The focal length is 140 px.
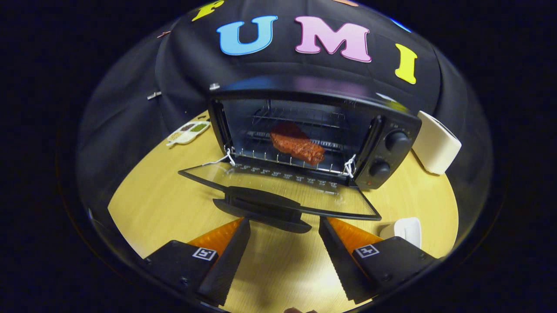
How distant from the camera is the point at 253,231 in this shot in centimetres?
19.4

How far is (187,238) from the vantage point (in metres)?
0.174

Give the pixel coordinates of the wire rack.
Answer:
[261,156]

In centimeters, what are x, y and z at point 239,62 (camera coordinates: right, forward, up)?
(-21.2, 50.7, 55.9)

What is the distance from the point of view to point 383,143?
16.1cm

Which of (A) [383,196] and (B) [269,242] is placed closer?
(B) [269,242]

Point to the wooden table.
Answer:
(152, 204)

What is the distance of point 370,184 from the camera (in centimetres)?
22.0

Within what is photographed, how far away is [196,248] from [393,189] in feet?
1.175

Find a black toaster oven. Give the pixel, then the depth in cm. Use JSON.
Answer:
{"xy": [387, 143], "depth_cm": 15.7}

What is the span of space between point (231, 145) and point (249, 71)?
543 mm

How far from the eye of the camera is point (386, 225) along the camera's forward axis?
0.187 metres

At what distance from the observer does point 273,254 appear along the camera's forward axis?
167 millimetres

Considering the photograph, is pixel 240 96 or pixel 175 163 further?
pixel 175 163

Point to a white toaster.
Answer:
(436, 142)

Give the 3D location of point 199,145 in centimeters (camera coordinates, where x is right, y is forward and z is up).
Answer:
(-24.4, 36.8, 5.6)

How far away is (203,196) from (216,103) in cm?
19.8

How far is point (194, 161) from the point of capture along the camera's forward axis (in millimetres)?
320

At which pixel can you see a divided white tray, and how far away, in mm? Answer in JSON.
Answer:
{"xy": [188, 131], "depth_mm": 425}

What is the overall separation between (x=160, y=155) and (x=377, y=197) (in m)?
0.622

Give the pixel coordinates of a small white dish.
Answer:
[405, 230]

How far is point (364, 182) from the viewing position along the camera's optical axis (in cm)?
22.1

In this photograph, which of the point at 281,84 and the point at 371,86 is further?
the point at 371,86
